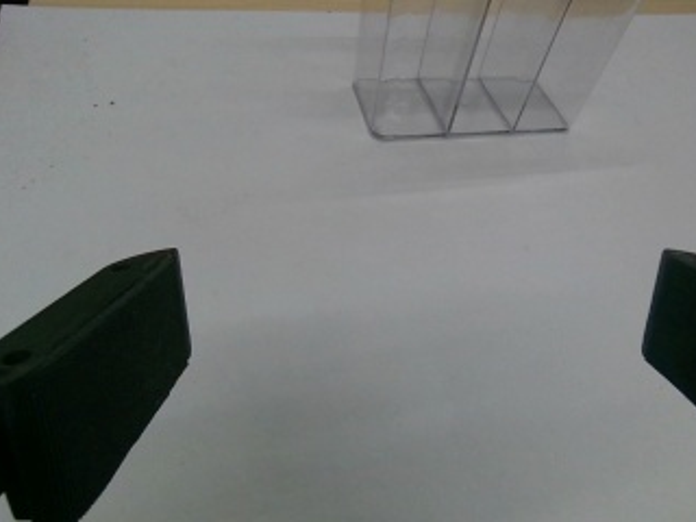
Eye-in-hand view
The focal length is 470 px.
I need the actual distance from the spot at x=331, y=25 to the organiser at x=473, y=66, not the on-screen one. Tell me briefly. That's roughly 13.9 cm.
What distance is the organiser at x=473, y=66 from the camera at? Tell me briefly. Estimated at 23.3 cm.
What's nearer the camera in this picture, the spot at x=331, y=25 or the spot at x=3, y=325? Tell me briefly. The spot at x=3, y=325, I think.
